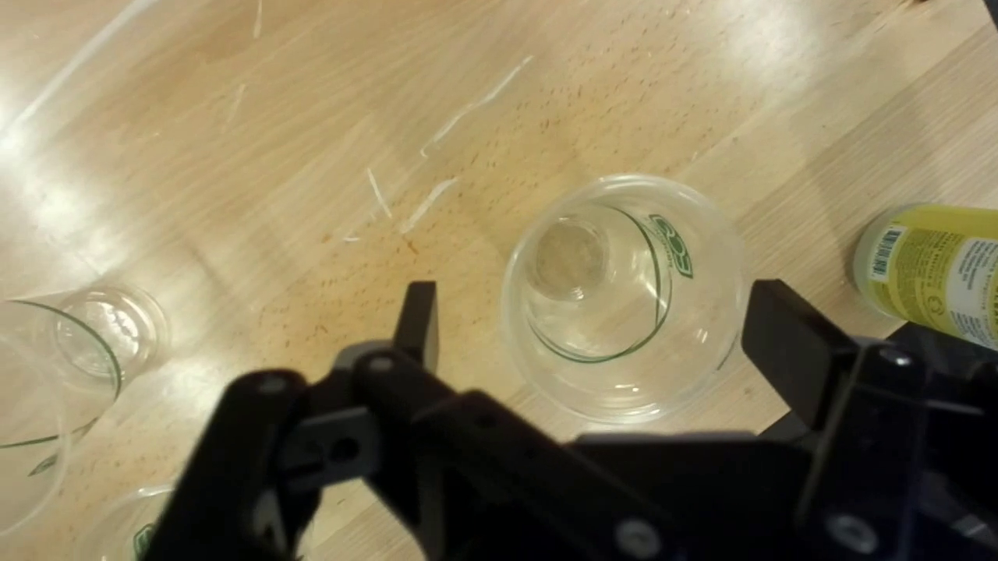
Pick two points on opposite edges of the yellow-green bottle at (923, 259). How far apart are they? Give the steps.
Real size ≈ 6.7 cm
Edges: (923, 204), (923, 326)
Apparent size = 326 − 204 = 122 px
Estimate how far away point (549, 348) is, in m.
0.333
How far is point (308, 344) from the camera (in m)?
0.317
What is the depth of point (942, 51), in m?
0.321
